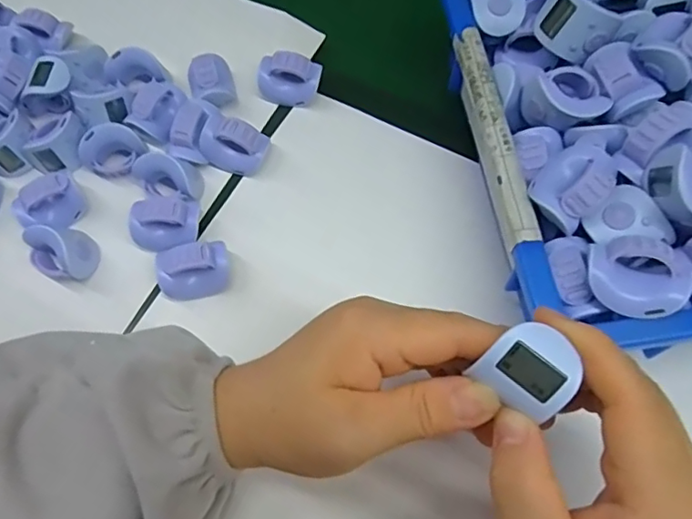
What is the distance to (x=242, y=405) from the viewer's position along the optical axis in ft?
0.743

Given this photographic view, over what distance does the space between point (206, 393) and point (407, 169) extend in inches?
9.51

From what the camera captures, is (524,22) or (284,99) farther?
(284,99)

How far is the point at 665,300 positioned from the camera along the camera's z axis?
0.811 ft

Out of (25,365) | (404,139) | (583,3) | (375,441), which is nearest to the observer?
(375,441)

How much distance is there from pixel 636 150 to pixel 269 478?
242 millimetres

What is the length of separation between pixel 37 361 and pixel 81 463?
2.61 inches

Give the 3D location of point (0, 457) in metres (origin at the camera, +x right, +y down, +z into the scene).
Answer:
(-0.141, 0.081, 0.218)

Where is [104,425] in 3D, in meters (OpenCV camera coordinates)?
(-0.097, 0.067, 0.217)

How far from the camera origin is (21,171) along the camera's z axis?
359 millimetres

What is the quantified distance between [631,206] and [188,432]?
22.3 cm

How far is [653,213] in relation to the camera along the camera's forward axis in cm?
26.7

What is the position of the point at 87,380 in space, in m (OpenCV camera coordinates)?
(-0.110, 0.051, 0.230)

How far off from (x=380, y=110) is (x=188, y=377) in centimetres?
204.6

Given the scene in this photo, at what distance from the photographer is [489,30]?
0.338 m

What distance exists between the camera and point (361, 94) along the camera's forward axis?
216.6 centimetres

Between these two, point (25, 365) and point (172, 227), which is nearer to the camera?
point (25, 365)

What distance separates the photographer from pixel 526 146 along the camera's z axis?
297mm

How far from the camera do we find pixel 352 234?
41.5cm

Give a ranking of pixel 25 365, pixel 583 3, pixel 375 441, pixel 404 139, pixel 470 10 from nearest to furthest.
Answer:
1. pixel 375 441
2. pixel 25 365
3. pixel 583 3
4. pixel 470 10
5. pixel 404 139

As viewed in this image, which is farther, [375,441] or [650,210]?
[650,210]

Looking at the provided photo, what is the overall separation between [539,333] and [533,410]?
1.07 inches

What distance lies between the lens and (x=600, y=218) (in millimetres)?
274
